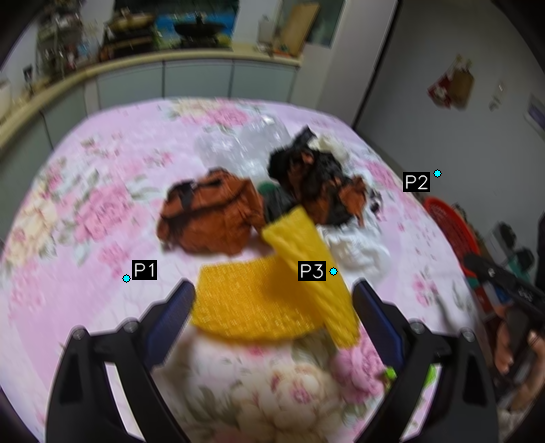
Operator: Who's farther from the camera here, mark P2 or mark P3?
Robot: mark P2
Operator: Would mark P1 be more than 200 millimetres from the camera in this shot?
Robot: nope
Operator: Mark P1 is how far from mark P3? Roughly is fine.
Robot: 155 millimetres
